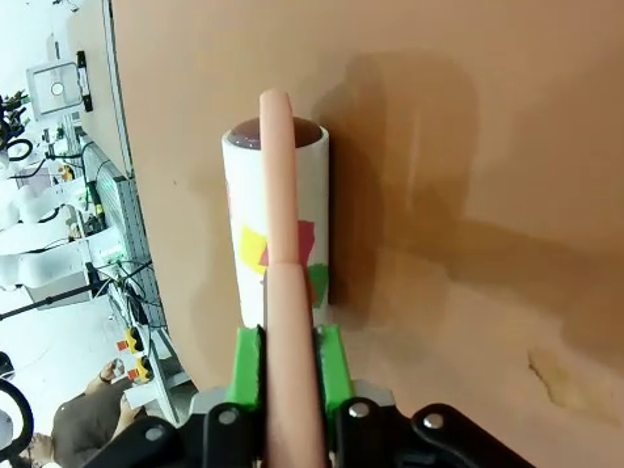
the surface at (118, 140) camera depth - 1.44 meters.
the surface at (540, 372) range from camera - 0.15 meters.
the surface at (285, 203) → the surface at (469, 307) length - 0.08 meters.
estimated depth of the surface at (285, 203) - 0.17 meters.
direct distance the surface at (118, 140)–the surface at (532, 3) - 1.51 meters.
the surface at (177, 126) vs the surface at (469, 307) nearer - The surface at (469, 307).
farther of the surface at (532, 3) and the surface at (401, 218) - The surface at (401, 218).
